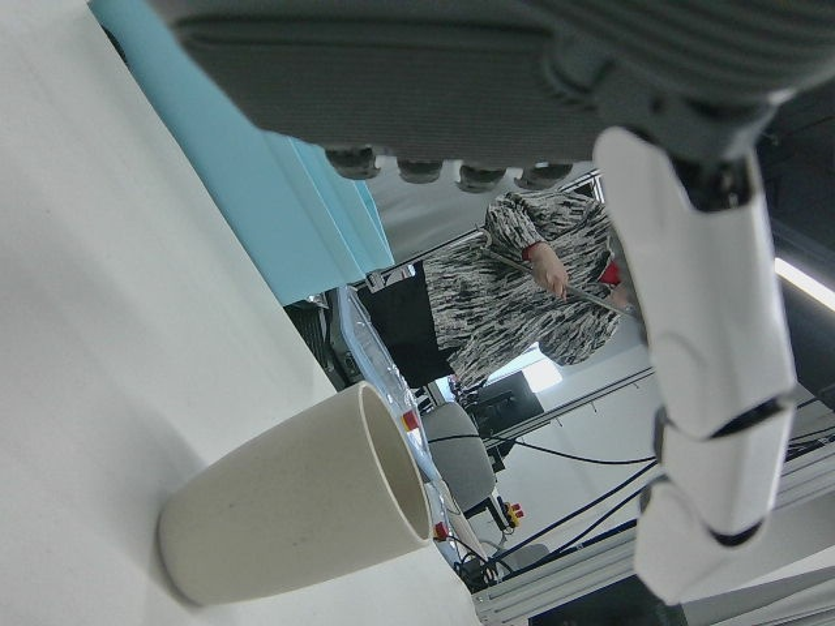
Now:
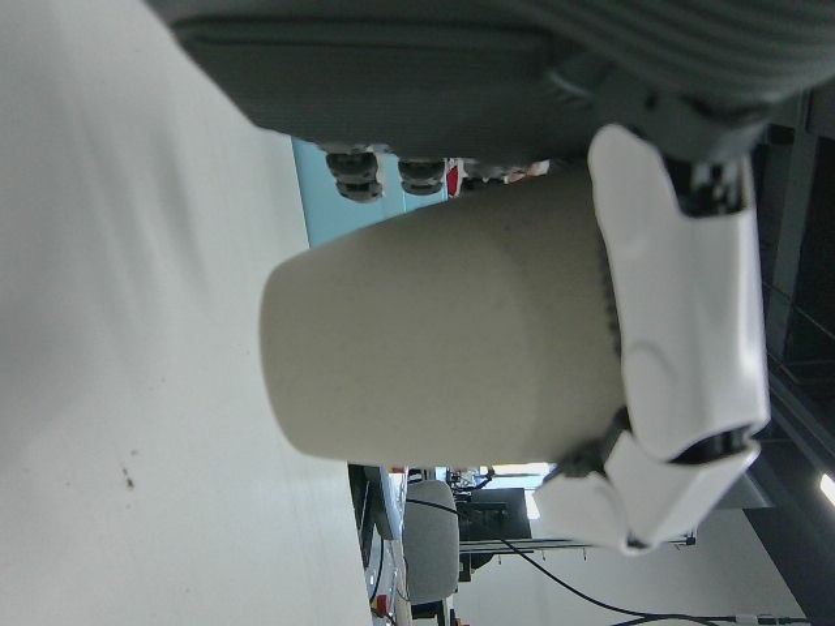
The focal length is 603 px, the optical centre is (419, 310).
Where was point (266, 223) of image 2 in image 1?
[242, 307]
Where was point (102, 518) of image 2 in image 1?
[252, 604]
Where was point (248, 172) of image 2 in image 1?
[213, 278]
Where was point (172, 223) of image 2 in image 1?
[192, 369]
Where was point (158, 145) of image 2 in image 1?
[158, 318]
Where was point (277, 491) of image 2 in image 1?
hidden
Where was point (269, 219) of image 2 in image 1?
[242, 302]
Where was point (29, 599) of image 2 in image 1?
out of view
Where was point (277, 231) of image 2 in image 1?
[251, 306]
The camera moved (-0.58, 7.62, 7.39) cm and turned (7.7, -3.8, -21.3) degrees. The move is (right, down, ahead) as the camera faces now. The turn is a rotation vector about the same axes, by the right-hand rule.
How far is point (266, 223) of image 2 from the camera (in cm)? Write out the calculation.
In image 1: (242, 307)
Lens distortion: small
Corrected for the turn = (242, 307) rotated by (-7.7, 3.8, 21.3) degrees = (282, 330)
Parallax in y = 330 - 223 = 107 px
Pixels from centre = 330 - 310 = 20 px
Depth = (focal length × move down - pixels from centre × move ahead) / parallax = (603 × 7.62 - 20 × 7.39) / 107 = (4594.86 - 147.8) / 107 = 4447.06 / 107 = 41.6 cm
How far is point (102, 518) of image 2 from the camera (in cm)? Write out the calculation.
In image 1: (252, 604)
Lens distortion: small
Corrected for the turn = (252, 604) rotated by (-7.7, 3.8, 21.3) degrees = (169, 622)
Parallax in y = 622 - 518 = 104 px
Pixels from centre = 622 - 310 = 312 px
Depth = (focal length × move down - pixels from centre × move ahead) / parallax = (603 × 7.62 - 312 × 7.39) / 104 = (4594.86 - 2305.68) / 104 = 2289.18 / 104 = 22.0 cm
